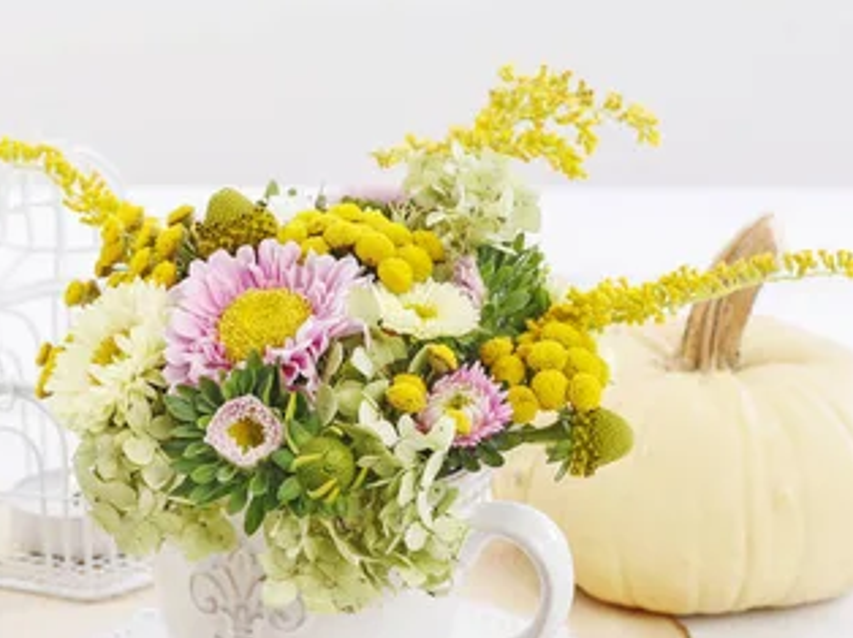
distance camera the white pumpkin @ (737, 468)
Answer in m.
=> 0.99 m
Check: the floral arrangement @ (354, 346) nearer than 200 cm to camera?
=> yes
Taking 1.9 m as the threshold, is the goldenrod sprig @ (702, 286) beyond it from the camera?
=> no
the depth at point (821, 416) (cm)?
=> 100 cm
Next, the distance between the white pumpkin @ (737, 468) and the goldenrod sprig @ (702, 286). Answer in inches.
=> 8 in
